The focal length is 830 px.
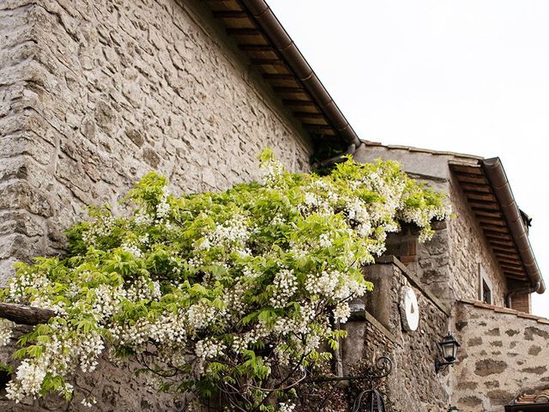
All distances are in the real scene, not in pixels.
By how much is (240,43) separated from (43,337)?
4.84m

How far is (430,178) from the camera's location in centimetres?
1008

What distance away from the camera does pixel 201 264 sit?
18.5 ft

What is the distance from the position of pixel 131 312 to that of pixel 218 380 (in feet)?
3.57

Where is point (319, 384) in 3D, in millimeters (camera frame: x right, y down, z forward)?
(364, 1437, 6691)

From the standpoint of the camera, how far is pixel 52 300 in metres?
4.77

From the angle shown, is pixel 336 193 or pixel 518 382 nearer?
pixel 336 193

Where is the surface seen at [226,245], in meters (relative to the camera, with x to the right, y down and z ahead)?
(-0.33, 0.27, 5.66)

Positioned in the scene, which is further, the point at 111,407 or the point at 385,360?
the point at 385,360

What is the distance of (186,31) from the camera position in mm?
7875

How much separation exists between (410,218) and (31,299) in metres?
5.38

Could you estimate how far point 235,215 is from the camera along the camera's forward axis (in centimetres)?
576

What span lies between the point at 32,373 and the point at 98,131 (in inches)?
95.1

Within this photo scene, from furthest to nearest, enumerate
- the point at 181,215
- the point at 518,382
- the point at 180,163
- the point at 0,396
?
1. the point at 518,382
2. the point at 180,163
3. the point at 181,215
4. the point at 0,396

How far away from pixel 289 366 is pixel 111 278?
1983mm

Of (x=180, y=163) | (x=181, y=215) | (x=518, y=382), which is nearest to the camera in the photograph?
(x=181, y=215)

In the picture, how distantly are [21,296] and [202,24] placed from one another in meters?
4.02

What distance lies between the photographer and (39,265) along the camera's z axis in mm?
5156

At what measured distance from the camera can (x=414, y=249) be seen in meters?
9.98

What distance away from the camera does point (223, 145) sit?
320 inches

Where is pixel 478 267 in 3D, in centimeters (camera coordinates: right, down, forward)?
(284, 86, 1156)

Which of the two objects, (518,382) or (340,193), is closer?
(340,193)

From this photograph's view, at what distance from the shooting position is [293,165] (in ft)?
31.6
